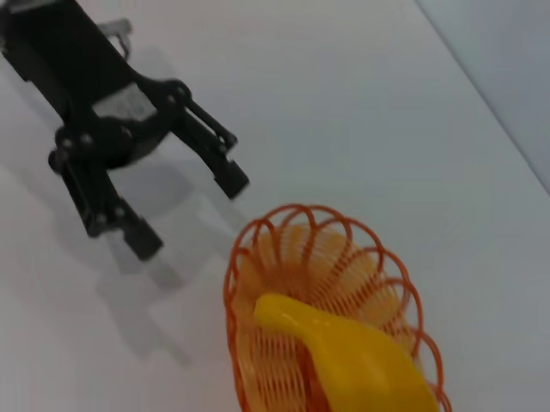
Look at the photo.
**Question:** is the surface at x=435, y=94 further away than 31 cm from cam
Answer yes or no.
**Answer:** yes

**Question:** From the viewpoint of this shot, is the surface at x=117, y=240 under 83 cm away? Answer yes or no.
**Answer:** yes

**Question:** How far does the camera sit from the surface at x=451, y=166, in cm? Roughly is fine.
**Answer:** 48 cm

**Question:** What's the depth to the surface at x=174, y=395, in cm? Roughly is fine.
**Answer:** 29 cm

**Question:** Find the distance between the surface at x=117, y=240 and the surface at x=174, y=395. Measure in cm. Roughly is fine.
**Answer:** 11 cm

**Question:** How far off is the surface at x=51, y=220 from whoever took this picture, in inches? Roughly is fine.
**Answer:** 13 in

